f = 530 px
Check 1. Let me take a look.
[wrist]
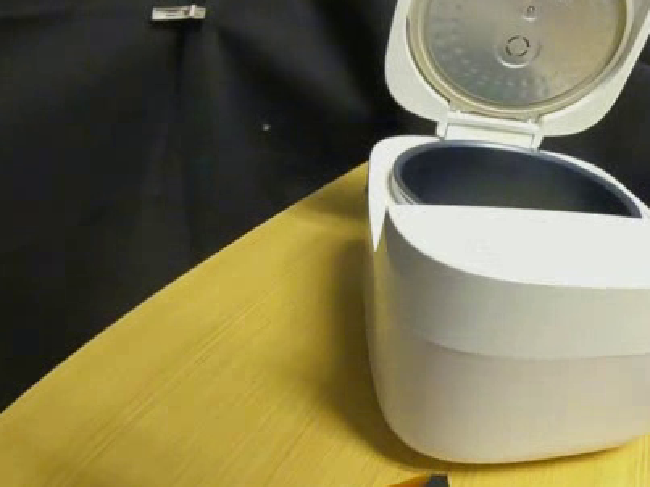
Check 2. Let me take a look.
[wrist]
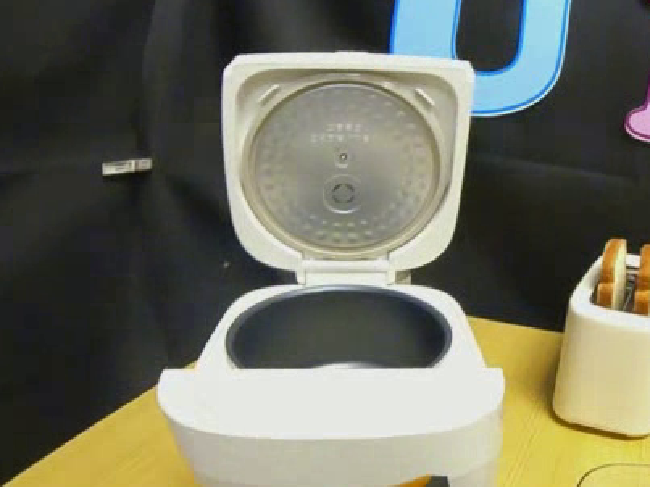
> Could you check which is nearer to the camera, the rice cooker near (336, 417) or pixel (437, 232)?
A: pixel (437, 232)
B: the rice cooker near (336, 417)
B
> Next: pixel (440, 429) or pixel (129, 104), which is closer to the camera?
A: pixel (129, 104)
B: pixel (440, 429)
B
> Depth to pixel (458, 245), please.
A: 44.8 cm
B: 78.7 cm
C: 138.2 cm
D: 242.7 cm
B
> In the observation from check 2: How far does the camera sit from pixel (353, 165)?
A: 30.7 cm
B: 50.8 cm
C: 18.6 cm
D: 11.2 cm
B
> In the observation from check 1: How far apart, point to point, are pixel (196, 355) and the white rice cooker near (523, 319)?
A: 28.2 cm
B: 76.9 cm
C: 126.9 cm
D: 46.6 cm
A
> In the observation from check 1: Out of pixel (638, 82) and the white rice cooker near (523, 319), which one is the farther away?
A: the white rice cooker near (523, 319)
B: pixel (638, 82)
B
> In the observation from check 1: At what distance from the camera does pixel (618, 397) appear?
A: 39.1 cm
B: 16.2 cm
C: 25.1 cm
C
